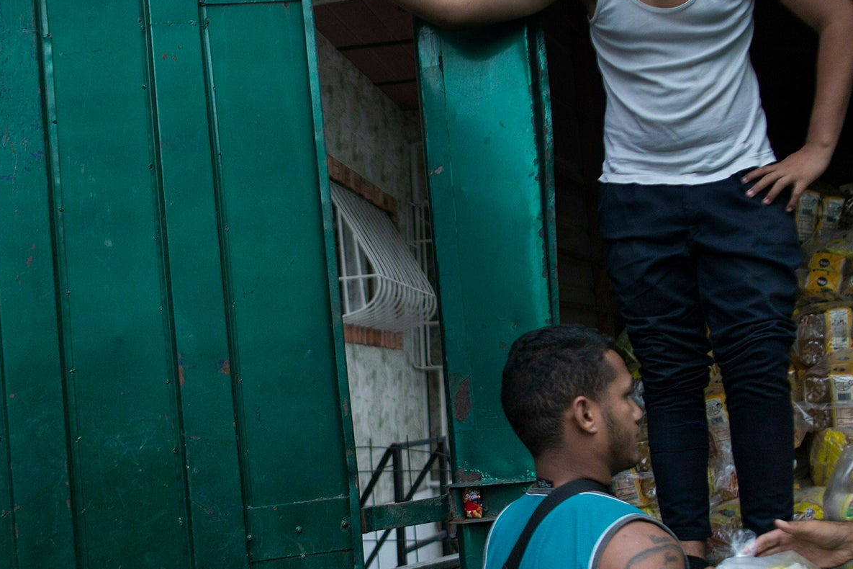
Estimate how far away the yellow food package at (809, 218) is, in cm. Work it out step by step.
Opposite edges: (813, 190), (800, 240)
Physical span: about 21.8 cm
Span in the image = sqrt((813 - 800)^2 + (240 - 190)^2) = 52 px
Focal length: about 1010 px
Distance from the camera = focal length * physical span / span in the image = 1010 * 21.8 / 52 = 423.4 cm
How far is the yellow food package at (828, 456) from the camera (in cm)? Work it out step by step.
Opposite edges: (841, 430), (813, 483)
Physical span: about 19.3 cm
Span in the image = sqrt((841 - 813)^2 + (483 - 430)^2) = 60 px
Distance from the camera = focal length * physical span / span in the image = 1010 * 19.3 / 60 = 324.9 cm
